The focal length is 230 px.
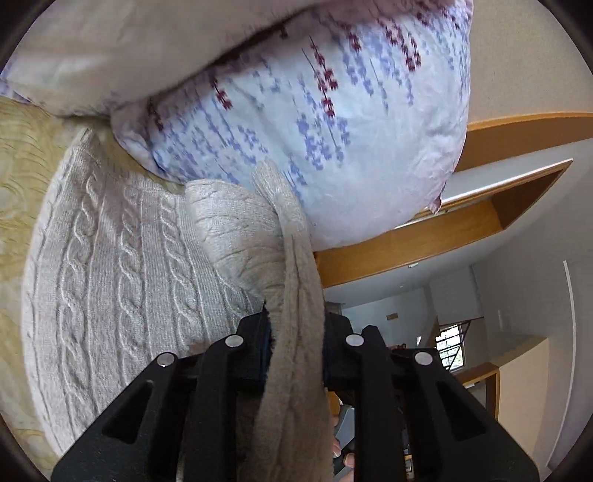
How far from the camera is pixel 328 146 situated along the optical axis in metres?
0.20

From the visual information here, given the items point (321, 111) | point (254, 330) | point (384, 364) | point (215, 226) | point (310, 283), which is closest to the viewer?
point (384, 364)

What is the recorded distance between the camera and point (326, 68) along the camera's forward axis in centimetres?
14.9

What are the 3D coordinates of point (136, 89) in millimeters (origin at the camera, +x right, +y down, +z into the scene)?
(-109, -105, 101)

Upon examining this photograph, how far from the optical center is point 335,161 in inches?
8.51

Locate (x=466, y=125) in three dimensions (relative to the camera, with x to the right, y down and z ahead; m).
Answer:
(0.238, -0.162, 0.218)

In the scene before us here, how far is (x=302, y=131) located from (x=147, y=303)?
0.18 metres

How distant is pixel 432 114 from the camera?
0.19 metres

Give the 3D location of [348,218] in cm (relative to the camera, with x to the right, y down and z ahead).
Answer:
(7.2, -3.2, 30.1)

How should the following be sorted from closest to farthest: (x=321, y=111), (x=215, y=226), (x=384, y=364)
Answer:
(x=384, y=364)
(x=215, y=226)
(x=321, y=111)

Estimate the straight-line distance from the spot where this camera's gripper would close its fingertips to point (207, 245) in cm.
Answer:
6.6

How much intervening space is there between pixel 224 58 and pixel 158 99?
2.74 inches

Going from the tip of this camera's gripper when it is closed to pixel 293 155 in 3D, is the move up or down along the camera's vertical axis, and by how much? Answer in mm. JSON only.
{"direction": "up", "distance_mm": 118}

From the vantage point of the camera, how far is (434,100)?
17.8 centimetres

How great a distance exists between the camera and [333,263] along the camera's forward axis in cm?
164.2

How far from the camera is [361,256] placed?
159.4cm

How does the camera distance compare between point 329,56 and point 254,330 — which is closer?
point 254,330

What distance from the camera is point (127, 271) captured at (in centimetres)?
9.8

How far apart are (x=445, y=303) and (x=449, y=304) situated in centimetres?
6.4

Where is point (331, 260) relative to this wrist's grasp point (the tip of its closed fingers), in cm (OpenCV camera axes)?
(27.2, 9.8, 152.6)

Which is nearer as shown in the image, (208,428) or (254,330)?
(208,428)

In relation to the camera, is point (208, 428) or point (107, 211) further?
point (107, 211)

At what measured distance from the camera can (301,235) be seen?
13.8 centimetres

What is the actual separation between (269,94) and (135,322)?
0.603 ft

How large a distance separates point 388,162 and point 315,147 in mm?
90

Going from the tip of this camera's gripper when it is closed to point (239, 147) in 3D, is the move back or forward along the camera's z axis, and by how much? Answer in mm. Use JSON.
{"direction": "forward", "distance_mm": 60}
